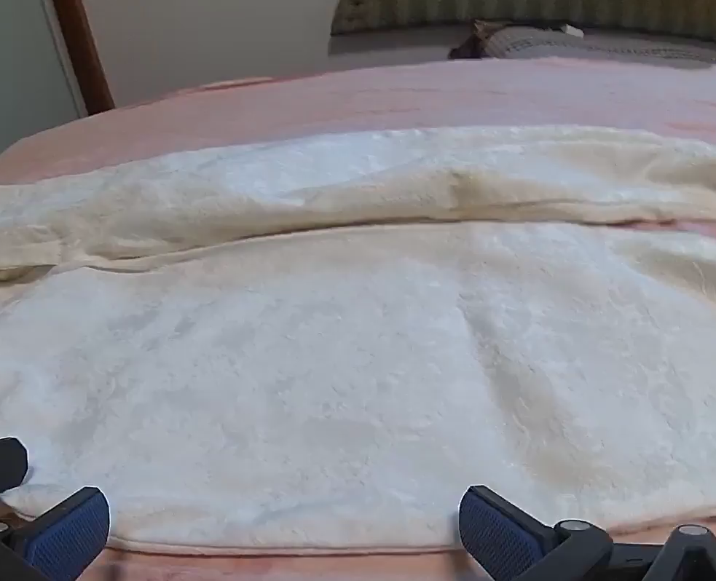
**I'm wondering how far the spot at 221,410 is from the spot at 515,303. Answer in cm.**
15.5 cm

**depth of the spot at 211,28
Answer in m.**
1.561 m

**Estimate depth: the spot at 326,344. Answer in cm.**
25.8 cm

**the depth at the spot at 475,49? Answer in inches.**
52.3 in

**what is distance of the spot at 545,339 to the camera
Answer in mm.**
252 mm

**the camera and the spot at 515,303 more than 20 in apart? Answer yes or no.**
No

